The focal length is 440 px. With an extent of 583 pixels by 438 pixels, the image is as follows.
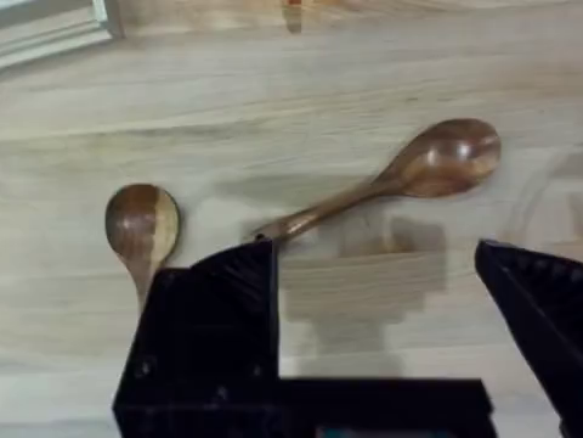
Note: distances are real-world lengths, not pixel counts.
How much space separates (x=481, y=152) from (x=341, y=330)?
209mm

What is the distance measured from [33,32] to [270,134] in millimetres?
258

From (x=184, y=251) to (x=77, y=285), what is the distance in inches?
4.42

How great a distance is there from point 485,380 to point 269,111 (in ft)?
1.076

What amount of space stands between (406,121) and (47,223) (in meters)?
0.367

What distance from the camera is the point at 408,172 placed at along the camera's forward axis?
16.34 inches

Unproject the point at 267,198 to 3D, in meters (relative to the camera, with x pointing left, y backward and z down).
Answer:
(0.023, -0.431, -0.019)

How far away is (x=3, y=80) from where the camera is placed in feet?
1.445

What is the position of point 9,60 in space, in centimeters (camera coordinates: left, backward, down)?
(28.0, -43.2, -15.7)

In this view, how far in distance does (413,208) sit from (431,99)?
0.107m

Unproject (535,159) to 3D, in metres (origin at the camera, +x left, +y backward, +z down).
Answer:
(-0.230, -0.426, -0.056)

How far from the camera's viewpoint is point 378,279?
1.396 feet

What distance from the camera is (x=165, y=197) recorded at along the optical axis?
16.44 inches

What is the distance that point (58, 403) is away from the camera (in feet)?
1.406

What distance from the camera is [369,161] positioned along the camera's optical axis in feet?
1.410

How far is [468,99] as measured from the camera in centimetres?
43.0

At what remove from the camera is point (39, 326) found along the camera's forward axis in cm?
43.1

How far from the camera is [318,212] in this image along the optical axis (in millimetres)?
415
